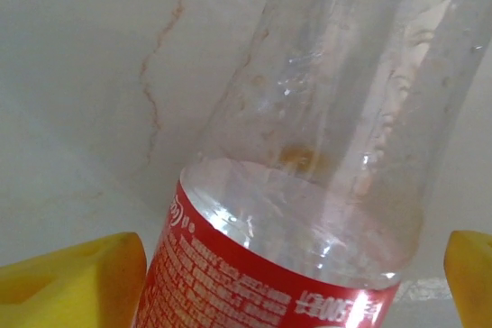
the red-label bottle at column 315, row 129 camera range (cm)	11.6
up-down alignment to the red-label bottle at column 315, row 129, tool frame (cm)	up 1.9
lateral correction for the red-label bottle at column 315, row 129 (cm)	right 0.7
